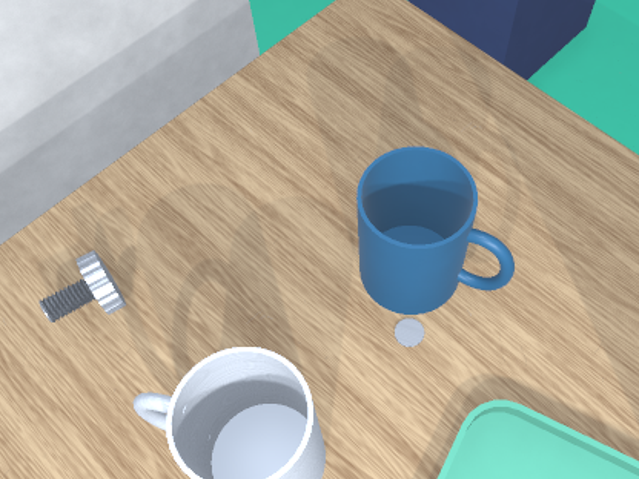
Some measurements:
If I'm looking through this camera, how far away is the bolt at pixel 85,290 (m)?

0.536 metres.

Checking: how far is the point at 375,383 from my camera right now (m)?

0.515 metres.

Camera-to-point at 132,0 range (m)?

0.850 metres.

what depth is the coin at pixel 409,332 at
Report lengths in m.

0.530 metres.

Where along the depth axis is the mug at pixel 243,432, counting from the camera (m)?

0.501 metres.

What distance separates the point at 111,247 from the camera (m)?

0.585 metres.

